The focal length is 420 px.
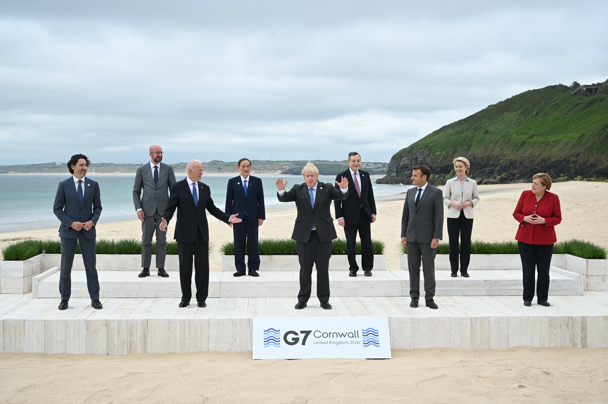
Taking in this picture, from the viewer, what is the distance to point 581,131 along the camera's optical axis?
51625 millimetres

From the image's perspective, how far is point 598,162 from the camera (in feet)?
136

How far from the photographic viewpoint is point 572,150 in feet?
151

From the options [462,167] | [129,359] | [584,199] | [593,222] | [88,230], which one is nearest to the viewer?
[129,359]

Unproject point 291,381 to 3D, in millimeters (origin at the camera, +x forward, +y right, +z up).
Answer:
(3684, -113, -1572)

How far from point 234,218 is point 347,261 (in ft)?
7.16

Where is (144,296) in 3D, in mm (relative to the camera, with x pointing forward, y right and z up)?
(5500, -2084, -1230)

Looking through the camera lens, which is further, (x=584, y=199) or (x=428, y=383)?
(x=584, y=199)

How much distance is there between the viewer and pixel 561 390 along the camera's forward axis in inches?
140

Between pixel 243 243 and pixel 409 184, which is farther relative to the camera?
pixel 409 184

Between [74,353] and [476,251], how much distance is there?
5.63 m

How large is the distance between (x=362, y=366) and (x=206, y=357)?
1549mm

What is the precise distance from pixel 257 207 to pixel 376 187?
199 ft

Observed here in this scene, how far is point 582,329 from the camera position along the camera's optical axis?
4543 millimetres

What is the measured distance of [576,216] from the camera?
15336mm

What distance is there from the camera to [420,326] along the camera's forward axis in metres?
4.50

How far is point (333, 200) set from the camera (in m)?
6.17

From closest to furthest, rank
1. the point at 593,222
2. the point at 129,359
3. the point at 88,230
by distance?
the point at 129,359 < the point at 88,230 < the point at 593,222

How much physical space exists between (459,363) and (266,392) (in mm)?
1920

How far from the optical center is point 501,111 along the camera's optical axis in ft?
243

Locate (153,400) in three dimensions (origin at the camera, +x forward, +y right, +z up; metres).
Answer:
(3.35, -1.19, -1.58)

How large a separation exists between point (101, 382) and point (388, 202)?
26.7 meters

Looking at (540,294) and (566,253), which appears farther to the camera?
(566,253)
